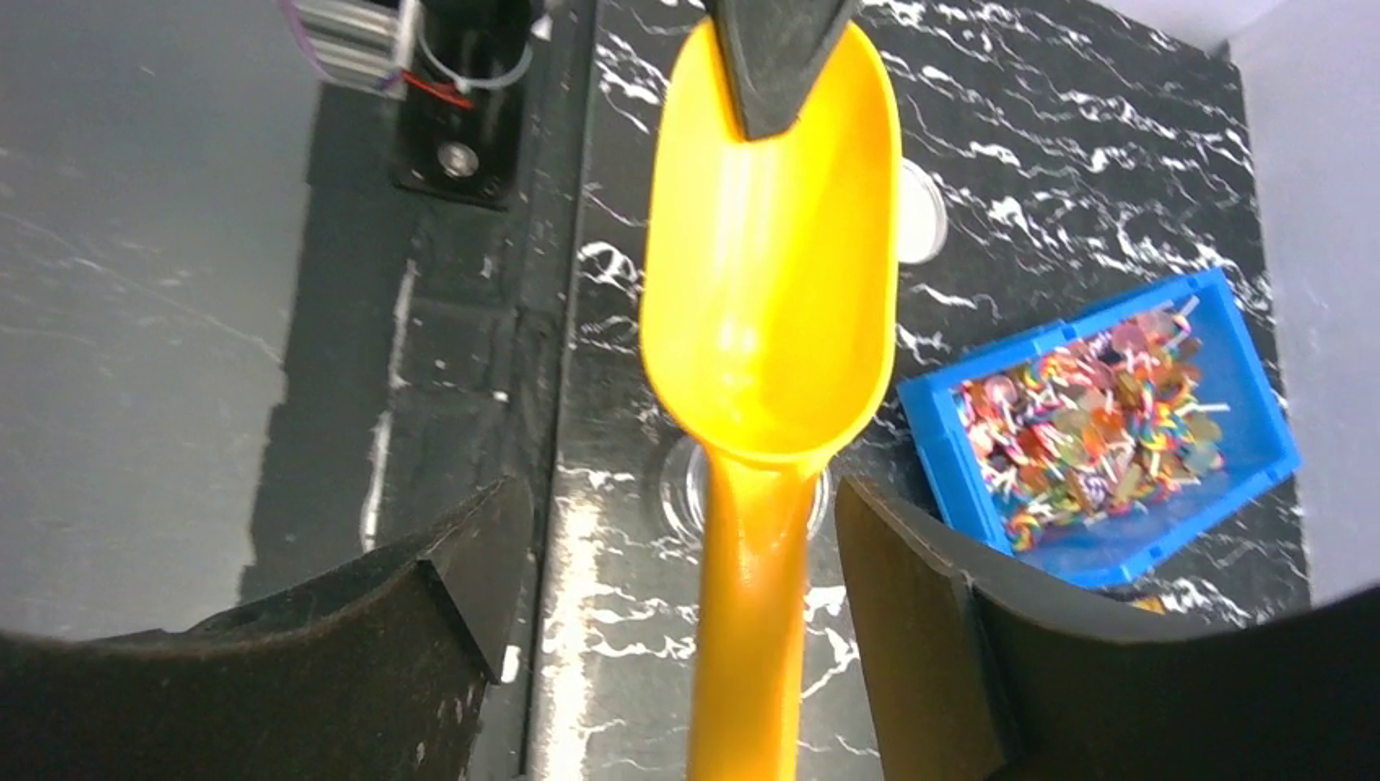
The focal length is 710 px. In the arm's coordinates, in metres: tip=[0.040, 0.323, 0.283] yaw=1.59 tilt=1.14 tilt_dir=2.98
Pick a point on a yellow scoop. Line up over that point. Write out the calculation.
Yellow scoop: pixel (768, 293)
Spot straight below the gripper: (501, 536)
Offset right in the picture ≈ 0.030 m
Offset up in the picture ≈ 0.053 m
Picture right, in the arm's axes = (cos(yaw), sin(yaw)) = (cos(1.59), sin(1.59)) = (-0.019, 1.000)
Picture up, in the arm's axes = (-sin(yaw), cos(yaw)) = (-1.000, -0.019)
Move = offset right × picture right + offset up × picture up = 0.030 × (-0.019, 1.000) + 0.053 × (-1.000, -0.019) = (-0.054, 0.029) m
New position = tip + move = (0.040, 0.323) + (-0.054, 0.029) = (-0.014, 0.352) m
Distance to move = √((-0.054)² + 0.029²) = 0.061 m
Lined up already (within 0.02 m)? 0.061 ≥ 0.02, so no
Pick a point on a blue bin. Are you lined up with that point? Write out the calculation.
Blue bin: pixel (1099, 554)
Spot straight below the gripper: (501, 536)
Offset right in the picture ≈ 0.348 m
Offset up in the picture ≈ -0.012 m
Picture right, in the arm's axes = (cos(yaw), sin(yaw)) = (cos(1.59), sin(1.59)) = (-0.019, 1.000)
Picture up, in the arm's axes = (-sin(yaw), cos(yaw)) = (-1.000, -0.019)
Move = offset right × picture right + offset up × picture up = 0.348 × (-0.019, 1.000) + (-0.012) × (-1.000, -0.019) = (0.005, 0.348) m
New position = tip + move = (0.040, 0.323) + (0.005, 0.348) = (0.045, 0.671) m
Distance to move = √(0.005² + 0.348²) = 0.348 m
Lined up (within 0.02 m)? 0.348 ≥ 0.02, so no
